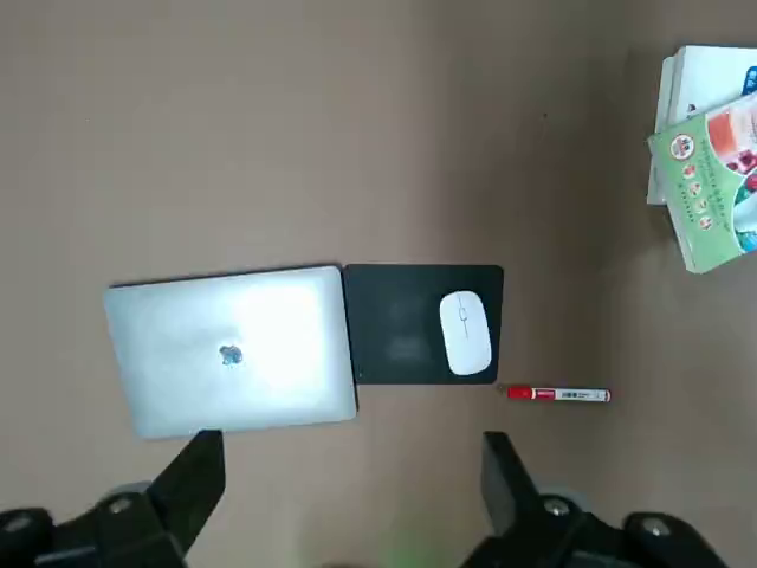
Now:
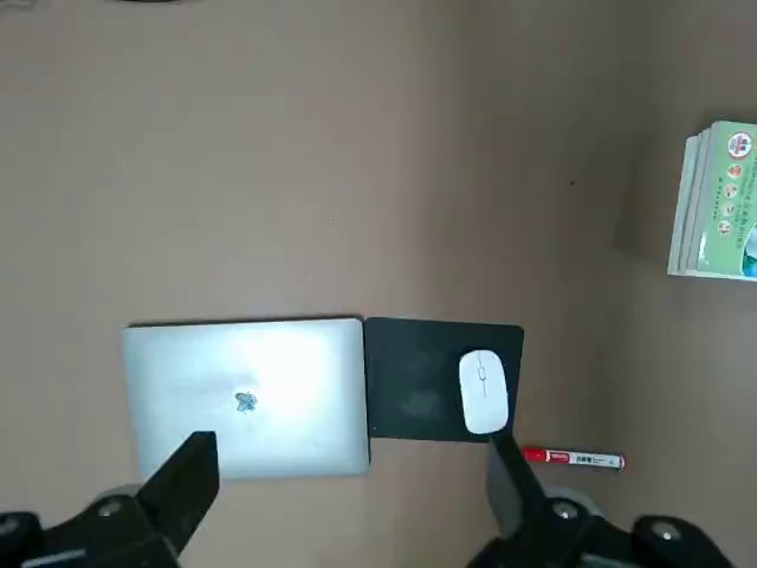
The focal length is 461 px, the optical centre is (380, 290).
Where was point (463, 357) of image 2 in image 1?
[443, 299]
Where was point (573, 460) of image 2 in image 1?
[558, 397]
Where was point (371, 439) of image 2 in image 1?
[358, 386]
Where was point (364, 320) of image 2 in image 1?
[343, 267]
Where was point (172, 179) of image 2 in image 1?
[140, 135]
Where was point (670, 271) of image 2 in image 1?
[649, 201]
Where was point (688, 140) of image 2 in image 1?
[665, 61]
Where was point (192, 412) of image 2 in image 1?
[178, 369]
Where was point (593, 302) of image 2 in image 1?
[571, 237]
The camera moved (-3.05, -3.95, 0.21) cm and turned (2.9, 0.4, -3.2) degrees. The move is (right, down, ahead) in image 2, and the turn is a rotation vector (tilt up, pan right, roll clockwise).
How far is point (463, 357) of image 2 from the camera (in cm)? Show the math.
In image 1: (443, 299)
Lens distortion: small
Without the rotation = (443, 299) rotated by (-2.9, -0.4, 3.2) degrees = (439, 326)
Shift in y = 326 - 357 = -31 px
Pixels from centre = 326 - 290 = 36 px
Depth = (focal length × move down - pixels from centre × move ahead) / shift = (461 × (-3.95) - 36 × 0.21) / (-31) = (-1820.95 - 7.56) / (-31) = -1828.51 / (-31) = 59.0 cm
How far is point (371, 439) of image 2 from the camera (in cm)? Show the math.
In image 1: (358, 386)
Lens distortion: small
Without the rotation = (358, 386) rotated by (-2.9, -0.4, 3.2) degrees = (348, 409)
Shift in y = 409 - 439 = -30 px
Pixels from centre = 409 - 290 = 119 px
Depth = (focal length × move down - pixels from centre × move ahead) / shift = (461 × (-3.95) - 119 × 0.21) / (-30) = (-1820.95 - 24.99) / (-30) = -1845.94 / (-30) = 61.5 cm
